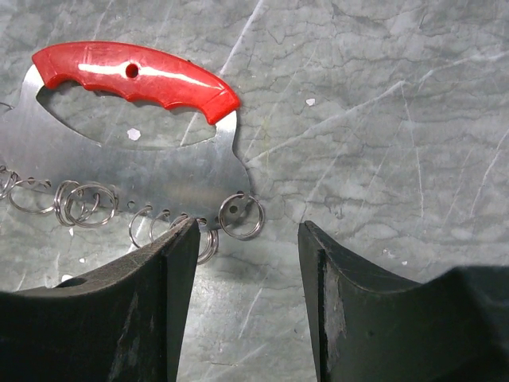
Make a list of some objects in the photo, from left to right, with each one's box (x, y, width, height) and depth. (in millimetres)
metal ring: [0, 166, 19, 34]; 183 mm
metal ring: [53, 181, 27, 46]; 181 mm
metal ring: [64, 184, 54, 44]; 176 mm
metal ring: [78, 193, 22, 29]; 178 mm
metal ring: [197, 230, 22, 35]; 171 mm
metal ring: [218, 193, 47, 48]; 167 mm

